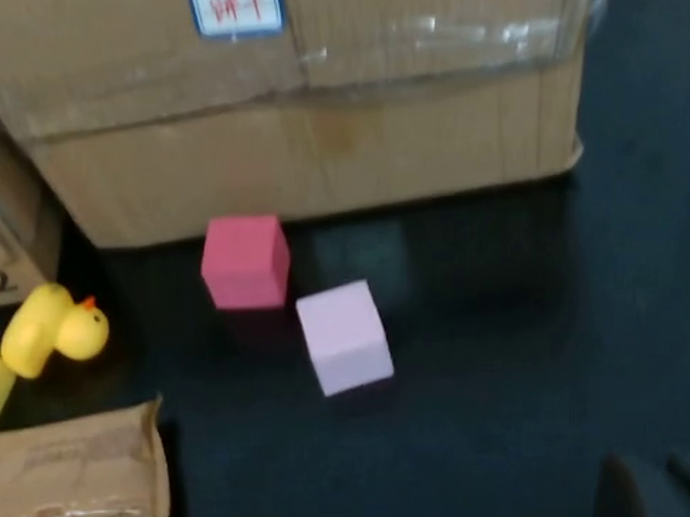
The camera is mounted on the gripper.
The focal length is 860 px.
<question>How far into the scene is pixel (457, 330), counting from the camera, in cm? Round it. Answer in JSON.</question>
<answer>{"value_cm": 44}</answer>
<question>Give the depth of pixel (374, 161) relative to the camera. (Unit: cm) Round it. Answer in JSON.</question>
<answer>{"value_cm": 47}</answer>
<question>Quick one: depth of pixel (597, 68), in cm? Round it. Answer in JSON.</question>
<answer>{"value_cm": 55}</answer>
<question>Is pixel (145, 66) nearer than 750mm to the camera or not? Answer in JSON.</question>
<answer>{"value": true}</answer>
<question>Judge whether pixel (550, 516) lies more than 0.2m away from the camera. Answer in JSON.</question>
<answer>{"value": true}</answer>
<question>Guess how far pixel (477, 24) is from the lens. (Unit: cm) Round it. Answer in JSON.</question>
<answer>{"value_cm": 39}</answer>
